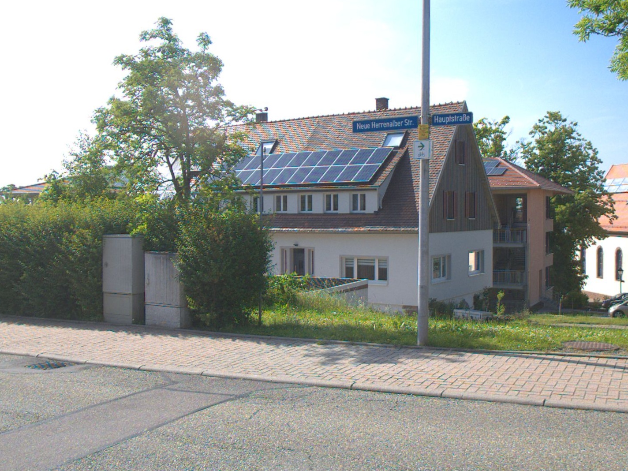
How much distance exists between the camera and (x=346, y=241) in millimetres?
36018

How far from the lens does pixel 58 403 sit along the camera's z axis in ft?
22.8

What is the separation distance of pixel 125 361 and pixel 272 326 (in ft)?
9.50

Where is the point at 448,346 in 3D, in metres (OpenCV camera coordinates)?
(1.78, 1.40, 9.38)

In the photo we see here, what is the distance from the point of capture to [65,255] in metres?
13.1

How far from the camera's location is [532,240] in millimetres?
56217

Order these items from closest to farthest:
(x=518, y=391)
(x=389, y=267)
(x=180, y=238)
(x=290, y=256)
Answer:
(x=518, y=391), (x=180, y=238), (x=389, y=267), (x=290, y=256)

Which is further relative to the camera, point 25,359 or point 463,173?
point 463,173

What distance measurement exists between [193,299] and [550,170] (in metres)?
74.0

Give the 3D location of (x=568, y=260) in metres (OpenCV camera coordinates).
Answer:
(27.71, 2.62, 77.34)

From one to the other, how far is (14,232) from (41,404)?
8.05m

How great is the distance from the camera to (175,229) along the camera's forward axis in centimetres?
1231

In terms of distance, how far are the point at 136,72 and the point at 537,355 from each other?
7.87 meters

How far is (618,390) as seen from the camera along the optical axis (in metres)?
6.91

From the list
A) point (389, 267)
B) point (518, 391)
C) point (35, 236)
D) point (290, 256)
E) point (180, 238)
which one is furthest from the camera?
point (290, 256)

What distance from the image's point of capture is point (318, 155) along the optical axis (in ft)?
131

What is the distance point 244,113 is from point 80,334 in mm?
4978

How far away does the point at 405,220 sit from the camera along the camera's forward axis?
34.1 meters

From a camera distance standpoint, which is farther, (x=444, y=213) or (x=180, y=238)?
(x=444, y=213)

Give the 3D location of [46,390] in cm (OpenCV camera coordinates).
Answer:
(-282, 155, 751)

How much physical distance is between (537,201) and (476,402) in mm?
54239

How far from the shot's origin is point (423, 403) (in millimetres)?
6742

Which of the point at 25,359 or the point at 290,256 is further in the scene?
the point at 290,256
